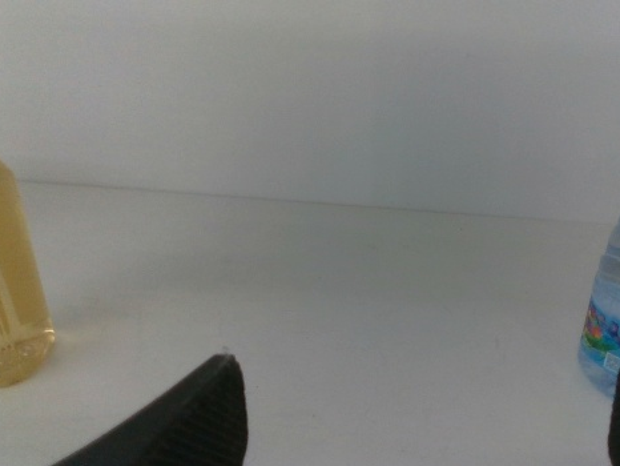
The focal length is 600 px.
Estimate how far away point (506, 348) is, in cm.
44.5
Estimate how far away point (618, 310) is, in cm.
36.7
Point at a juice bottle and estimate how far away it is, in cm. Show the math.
Position in the image: (0, 272)
Endpoints: (13, 176), (13, 384)
Span in pixels = 384 - 176 = 208 px
Actual span ≈ 12.9 cm
Distance = focal length * actual span / span in pixels = 600 * 12.9 / 208 = 37.2 cm
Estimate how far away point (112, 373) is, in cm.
39.2
